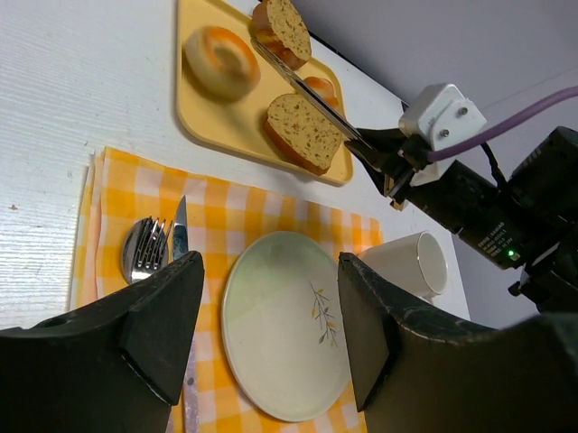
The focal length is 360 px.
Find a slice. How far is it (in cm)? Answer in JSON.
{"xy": [300, 131], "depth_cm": 47.2}
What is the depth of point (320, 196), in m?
0.523
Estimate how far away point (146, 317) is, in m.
0.087
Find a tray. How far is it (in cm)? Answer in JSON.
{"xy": [229, 126], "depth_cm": 43.5}
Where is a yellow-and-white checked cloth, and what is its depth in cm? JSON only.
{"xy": [129, 188], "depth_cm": 32.4}
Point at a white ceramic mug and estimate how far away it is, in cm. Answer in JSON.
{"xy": [410, 262], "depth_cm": 44.5}
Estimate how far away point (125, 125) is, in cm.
34.6
